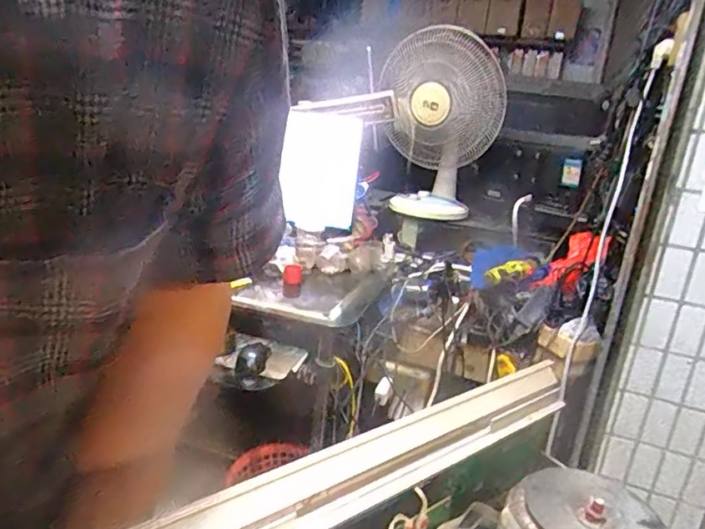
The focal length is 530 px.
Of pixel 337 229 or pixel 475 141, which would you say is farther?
pixel 475 141

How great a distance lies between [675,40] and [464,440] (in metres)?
0.95

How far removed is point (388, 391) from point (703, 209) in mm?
754

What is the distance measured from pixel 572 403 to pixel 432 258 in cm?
54.5

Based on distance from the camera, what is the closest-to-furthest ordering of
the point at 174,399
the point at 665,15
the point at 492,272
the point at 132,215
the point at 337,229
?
the point at 132,215 → the point at 174,399 → the point at 665,15 → the point at 492,272 → the point at 337,229

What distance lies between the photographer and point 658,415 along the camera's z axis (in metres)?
1.06

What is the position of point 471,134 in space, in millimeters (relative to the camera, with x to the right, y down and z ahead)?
(432, -470, 1925)

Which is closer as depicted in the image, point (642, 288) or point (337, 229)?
point (642, 288)

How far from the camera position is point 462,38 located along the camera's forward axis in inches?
64.76

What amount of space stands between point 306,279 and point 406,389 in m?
0.42

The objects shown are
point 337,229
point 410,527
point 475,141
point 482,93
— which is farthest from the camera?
point 475,141

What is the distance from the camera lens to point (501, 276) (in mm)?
1254

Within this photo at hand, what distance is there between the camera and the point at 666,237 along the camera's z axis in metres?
0.97

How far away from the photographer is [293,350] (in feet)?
4.22

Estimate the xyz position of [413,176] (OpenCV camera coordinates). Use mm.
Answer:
(252, -363, 2193)

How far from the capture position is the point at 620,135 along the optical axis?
112.3 cm

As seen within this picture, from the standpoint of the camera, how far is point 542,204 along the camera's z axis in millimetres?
1715

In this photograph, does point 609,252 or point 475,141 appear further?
point 475,141

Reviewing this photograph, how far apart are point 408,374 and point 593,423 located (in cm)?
41.3

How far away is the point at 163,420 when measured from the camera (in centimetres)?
41.2

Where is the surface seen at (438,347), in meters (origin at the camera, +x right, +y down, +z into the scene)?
(0.207, 0.199, 1.276)

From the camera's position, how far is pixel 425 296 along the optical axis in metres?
1.38

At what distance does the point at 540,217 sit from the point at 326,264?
2.385 feet
